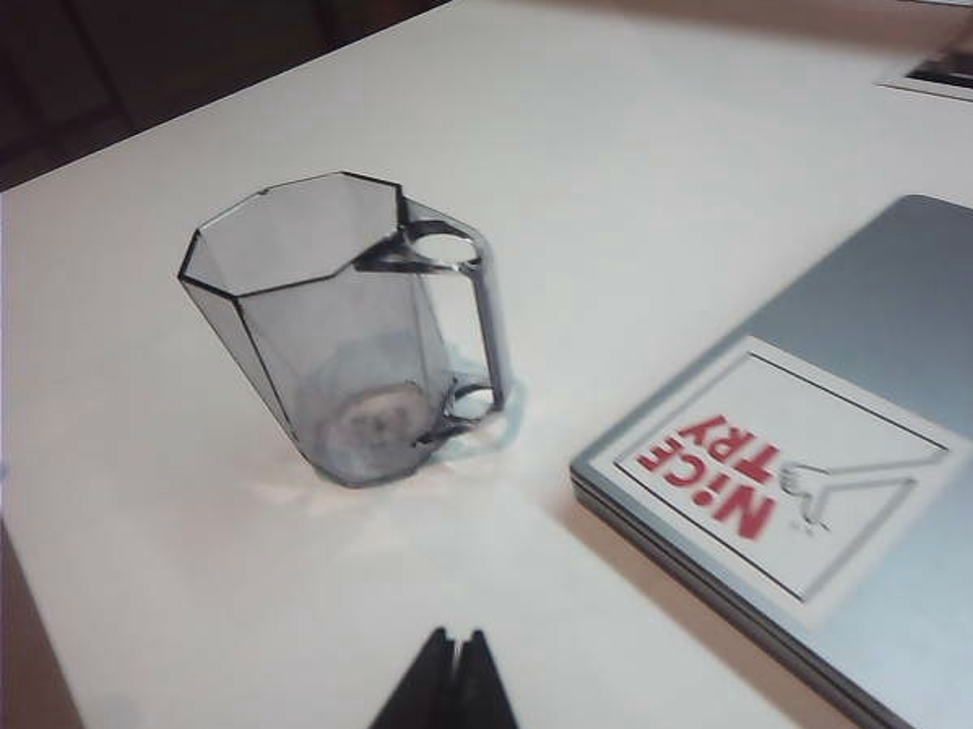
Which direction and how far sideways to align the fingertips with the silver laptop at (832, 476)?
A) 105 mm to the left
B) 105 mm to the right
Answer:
B) 105 mm to the right
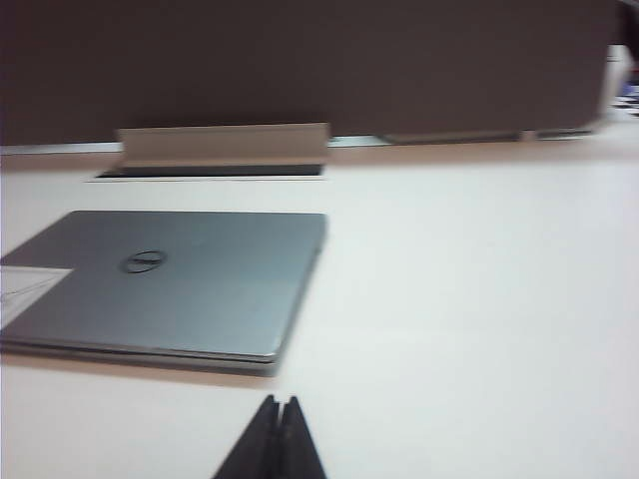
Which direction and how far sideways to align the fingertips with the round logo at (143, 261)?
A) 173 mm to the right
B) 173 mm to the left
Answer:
B) 173 mm to the left
